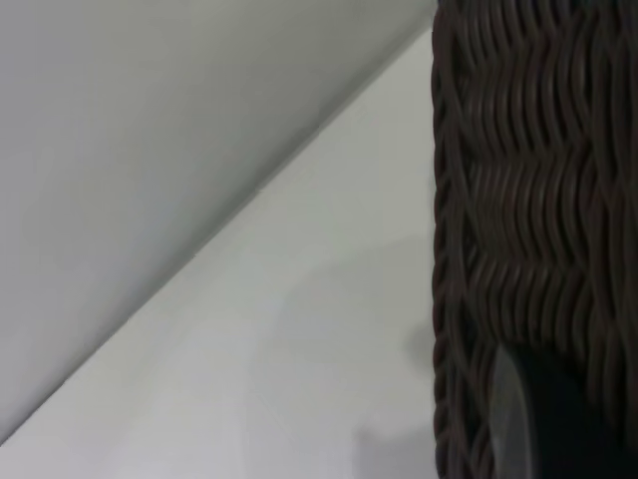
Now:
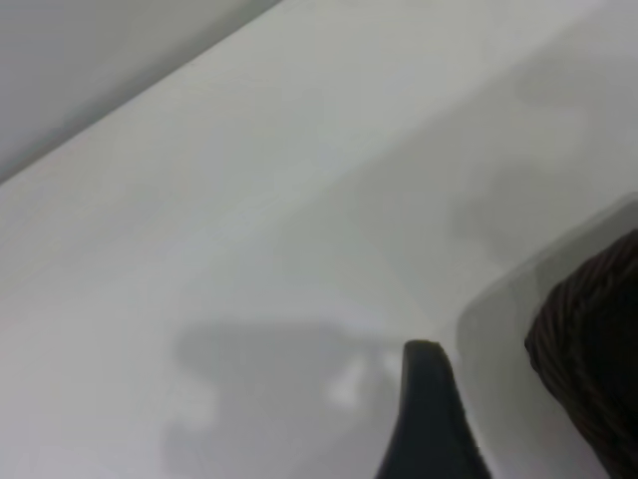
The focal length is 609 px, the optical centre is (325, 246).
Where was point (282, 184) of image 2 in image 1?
[396, 281]
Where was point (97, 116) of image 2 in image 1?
[211, 232]
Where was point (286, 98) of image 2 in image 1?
[391, 184]
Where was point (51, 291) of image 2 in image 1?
[181, 418]
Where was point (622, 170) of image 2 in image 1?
out of view
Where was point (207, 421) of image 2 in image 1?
out of view
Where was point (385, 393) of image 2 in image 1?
out of view
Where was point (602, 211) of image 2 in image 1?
out of view
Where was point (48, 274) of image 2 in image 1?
[177, 400]
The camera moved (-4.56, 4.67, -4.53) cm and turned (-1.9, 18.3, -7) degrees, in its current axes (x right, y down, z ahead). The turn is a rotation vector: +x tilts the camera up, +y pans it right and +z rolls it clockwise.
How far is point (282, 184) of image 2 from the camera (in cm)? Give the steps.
Same point in image 1: (396, 281)
Lens distortion: small
With the camera's turn undone = (396, 281) rotated by (1.9, -18.3, 7) degrees = (196, 257)
Parallax in x = 196 − 282 = -86 px
Pixels from centre = 196 − 325 = -129 px
Depth = (focal length × move right − pixels from centre × move ahead) / parallax = (609 × (-4.56) − (-129) × (-4.53)) / (-86) = (-2777.04 − 584.37) / (-86) = -3361.41 / (-86) = 39.1 cm
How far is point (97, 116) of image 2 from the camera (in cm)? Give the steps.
Same point in image 1: (211, 232)
Lens distortion: small
With the camera's turn undone = (211, 232) rotated by (1.9, -18.3, 7) degrees = (-7, 180)
Parallax in x = -7 − 97 = -104 px
Pixels from centre = -7 − 325 = -332 px
Depth = (focal length × move right − pixels from centre × move ahead) / parallax = (609 × (-4.56) − (-332) × (-4.53)) / (-104) = (-2777.04 − 1503.96) / (-104) = -4281 / (-104) = 41.2 cm
